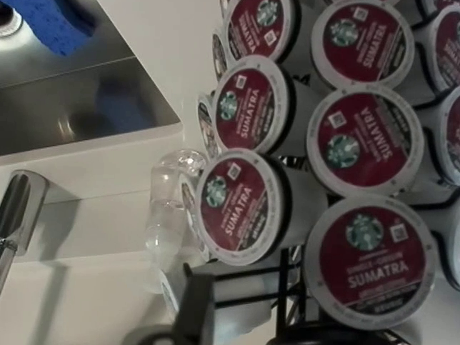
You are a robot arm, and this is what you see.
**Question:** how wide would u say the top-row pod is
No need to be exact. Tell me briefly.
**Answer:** The top-row pod measures 0.05 m across.

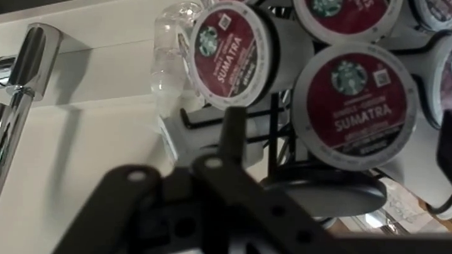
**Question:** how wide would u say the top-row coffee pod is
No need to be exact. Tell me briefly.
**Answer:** The top-row coffee pod measures 0.05 m across.

